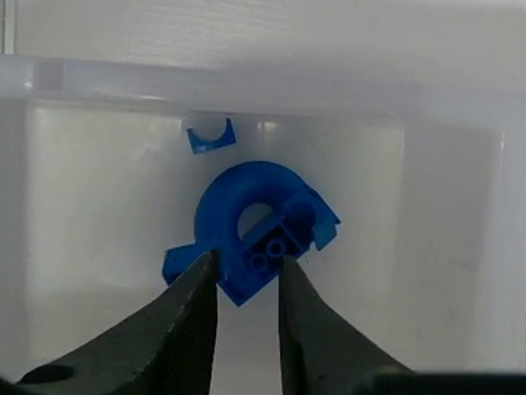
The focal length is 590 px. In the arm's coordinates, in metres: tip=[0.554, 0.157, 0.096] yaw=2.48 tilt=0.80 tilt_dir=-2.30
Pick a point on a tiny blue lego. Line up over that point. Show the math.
Tiny blue lego: at (298, 219)
Spot straight below the gripper: (243, 229)
Error right in the picture ≈ 0.020 m
Error up in the picture ≈ 0.004 m
Picture right, in the arm's axes = (cos(yaw), sin(yaw)) = (cos(2.48), sin(2.48)) = (-0.789, 0.614)
Picture up, in the arm's axes = (-sin(yaw), cos(yaw)) = (-0.614, -0.789)
Move = error right × picture right + error up × picture up = 0.020 × (-0.789, 0.614) + 0.004 × (-0.614, -0.789) = (-0.018, 0.009) m
Target = tip + move = (0.554, 0.157) + (-0.018, 0.009) = (0.536, 0.166) m
Distance to move = √((-0.018)² + 0.009²) = 0.02012 m
Already lined up (within 0.02 m)? 0.02012 ≥ 0.02, so no
